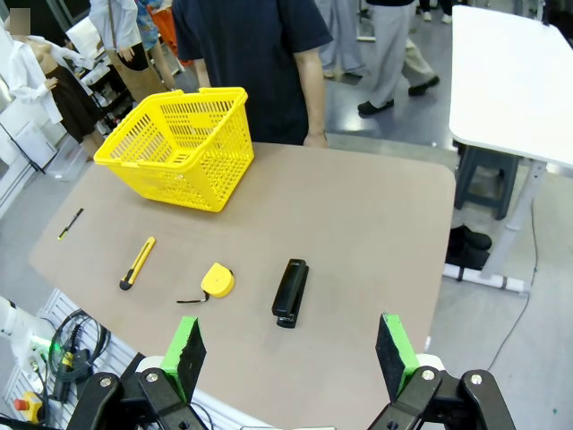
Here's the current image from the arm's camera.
For a 20mm opening, is the stapler at [290, 292] narrow enough? No
What would the stapler at [290, 292] measure tip to tip (mm)? About 121mm
